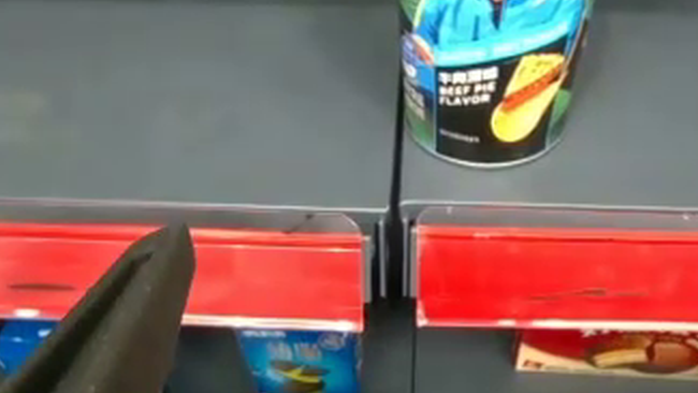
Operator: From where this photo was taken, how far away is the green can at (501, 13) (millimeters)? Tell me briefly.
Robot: The green can at (501, 13) appears at a camera distance of 245 mm.
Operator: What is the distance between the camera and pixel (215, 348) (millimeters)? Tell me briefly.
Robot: In this image, the depth of pixel (215, 348) is roughly 679 mm.
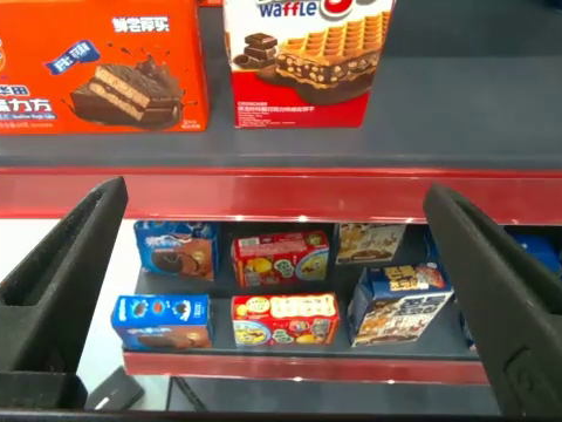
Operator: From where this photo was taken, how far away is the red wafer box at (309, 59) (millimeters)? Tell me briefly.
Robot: The red wafer box at (309, 59) appears at a camera distance of 247 mm.
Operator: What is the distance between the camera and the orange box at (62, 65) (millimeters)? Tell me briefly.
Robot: In this image, the depth of the orange box at (62, 65) is roughly 240 mm.
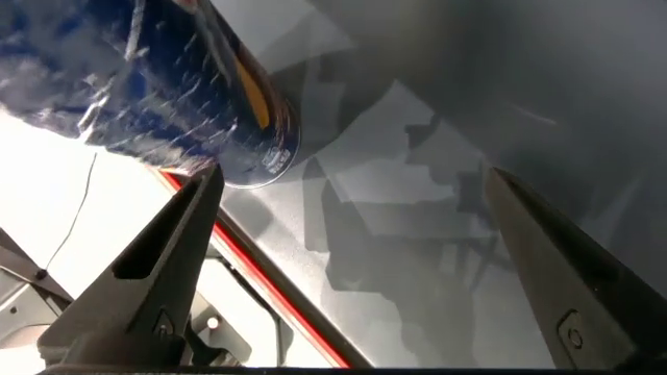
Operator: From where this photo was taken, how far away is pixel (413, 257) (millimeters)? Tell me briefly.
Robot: Pixel (413, 257) appears at a camera distance of 222 mm.
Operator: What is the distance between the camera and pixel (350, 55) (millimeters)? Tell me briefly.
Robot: In this image, the depth of pixel (350, 55) is roughly 239 mm.
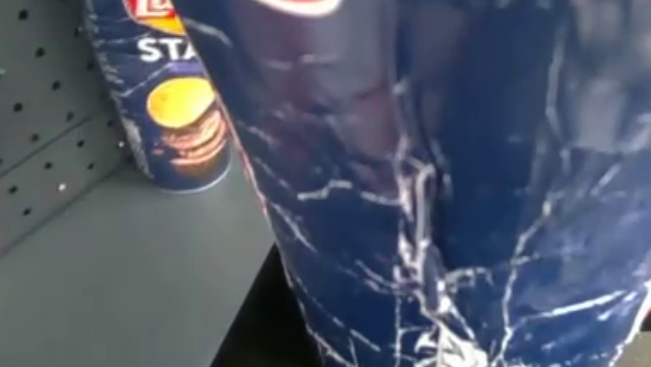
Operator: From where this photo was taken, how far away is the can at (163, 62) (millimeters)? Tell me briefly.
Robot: The can at (163, 62) appears at a camera distance of 341 mm.
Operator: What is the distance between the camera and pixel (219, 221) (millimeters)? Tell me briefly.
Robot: In this image, the depth of pixel (219, 221) is roughly 418 mm.
